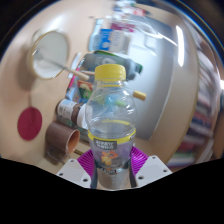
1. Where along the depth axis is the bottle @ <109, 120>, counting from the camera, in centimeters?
~8.0 cm.
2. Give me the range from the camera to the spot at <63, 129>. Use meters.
~0.236 m.
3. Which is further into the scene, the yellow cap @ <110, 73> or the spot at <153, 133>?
The spot at <153, 133>.
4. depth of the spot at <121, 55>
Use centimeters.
~53.8 cm.
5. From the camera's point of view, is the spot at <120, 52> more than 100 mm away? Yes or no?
Yes.
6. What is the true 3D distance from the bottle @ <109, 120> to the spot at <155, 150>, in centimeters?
~46.6 cm.
